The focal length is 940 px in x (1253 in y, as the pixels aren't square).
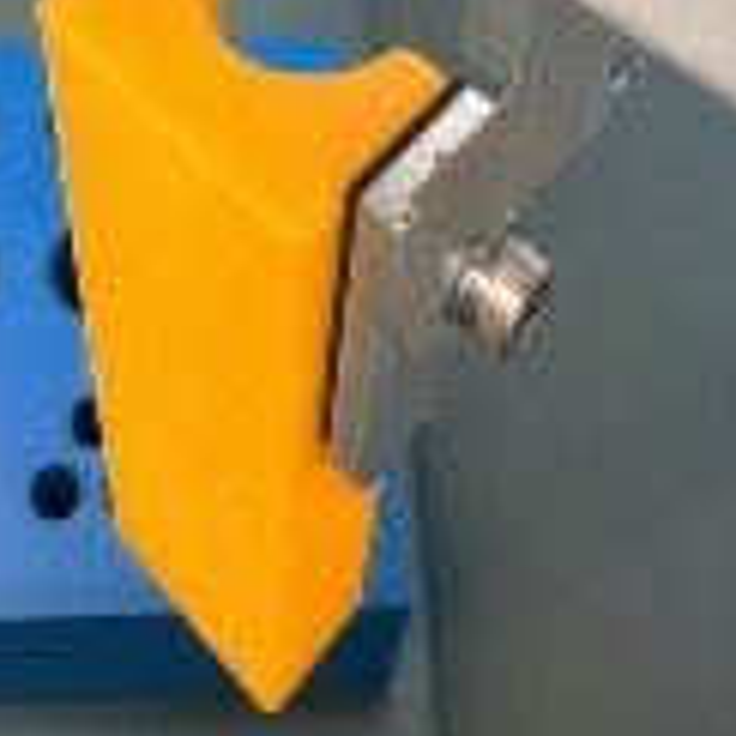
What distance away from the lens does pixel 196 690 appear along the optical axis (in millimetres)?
337

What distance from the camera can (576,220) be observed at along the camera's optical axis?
0.390 m

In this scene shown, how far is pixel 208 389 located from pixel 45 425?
213 mm

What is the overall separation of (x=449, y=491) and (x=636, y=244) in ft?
0.315

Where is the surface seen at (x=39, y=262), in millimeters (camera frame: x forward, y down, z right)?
(364, -32, -131)

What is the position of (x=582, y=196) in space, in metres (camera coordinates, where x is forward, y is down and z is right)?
(0.393, -0.050, 0.082)

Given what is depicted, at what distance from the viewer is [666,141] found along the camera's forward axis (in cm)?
37.6

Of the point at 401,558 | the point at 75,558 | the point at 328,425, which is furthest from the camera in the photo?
the point at 401,558

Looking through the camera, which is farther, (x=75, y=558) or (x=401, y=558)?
(x=401, y=558)

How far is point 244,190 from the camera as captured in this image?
11.0 centimetres

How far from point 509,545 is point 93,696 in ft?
0.517

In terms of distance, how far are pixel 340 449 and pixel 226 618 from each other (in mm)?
55

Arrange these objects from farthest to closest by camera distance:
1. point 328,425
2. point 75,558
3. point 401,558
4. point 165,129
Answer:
point 401,558, point 75,558, point 328,425, point 165,129

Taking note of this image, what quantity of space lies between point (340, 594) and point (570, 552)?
0.174 metres

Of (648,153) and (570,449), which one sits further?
(648,153)

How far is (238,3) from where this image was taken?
54.6 centimetres

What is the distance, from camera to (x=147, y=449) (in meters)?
0.159

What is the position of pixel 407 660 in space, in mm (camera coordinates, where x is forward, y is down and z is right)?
(362, 84, 14)

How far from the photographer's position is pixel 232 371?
13.0 centimetres

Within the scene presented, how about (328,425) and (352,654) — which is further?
(352,654)

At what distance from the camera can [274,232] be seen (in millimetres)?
110

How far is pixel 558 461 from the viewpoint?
0.354m

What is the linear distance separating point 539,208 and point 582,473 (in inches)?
3.84
